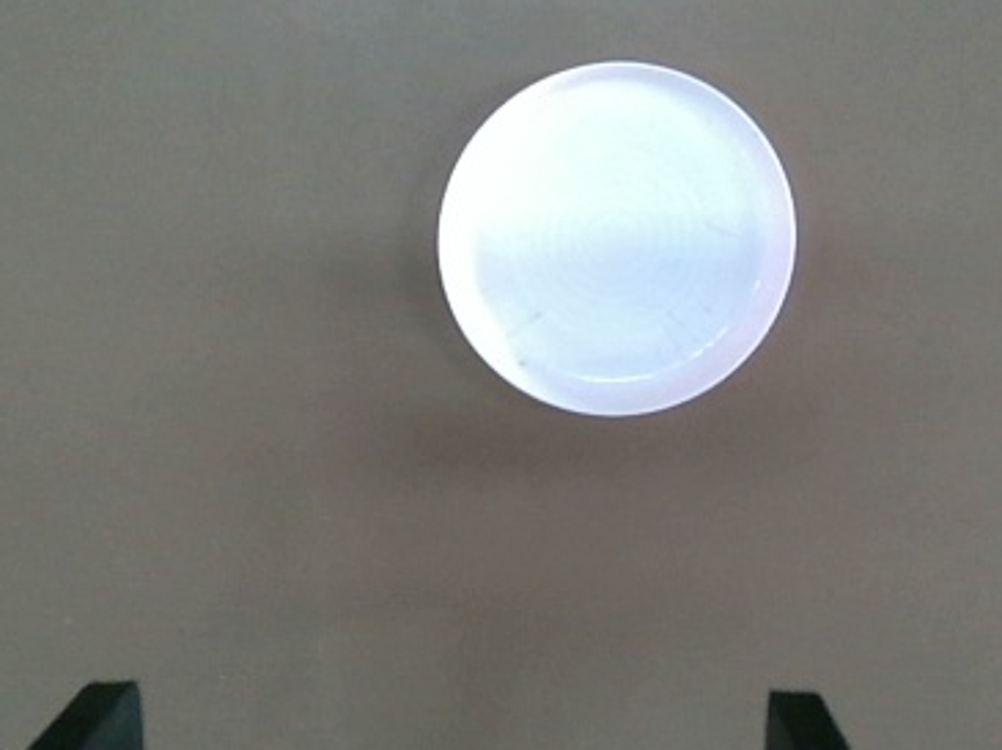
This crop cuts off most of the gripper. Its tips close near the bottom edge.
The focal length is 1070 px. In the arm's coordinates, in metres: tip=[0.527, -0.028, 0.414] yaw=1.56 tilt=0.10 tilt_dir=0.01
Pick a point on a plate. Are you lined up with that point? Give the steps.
Plate: pixel (616, 243)
Where the gripper would land: (503, 272)
Error right in the picture ≈ 0.061 m
Error up in the picture ≈ 0.014 m
Picture right, in the arm's axes = (cos(yaw), sin(yaw)) = (cos(1.56), sin(1.56)) = (0.011, 1.000)
Picture up, in the arm's axes = (-sin(yaw), cos(yaw)) = (-1.000, 0.011)
Move = error right × picture right + error up × picture up = 0.061 × (0.011, 1.000) + 0.014 × (-1.000, 0.011) = (-0.013, 0.061) m
New position = tip + move = (0.527, -0.028) + (-0.013, 0.061) = (0.514, 0.033) m
Distance to move = √((-0.013)² + 0.061²) = 0.062 m
Lined up (within 0.02 m)? 0.062 ≥ 0.02, so no
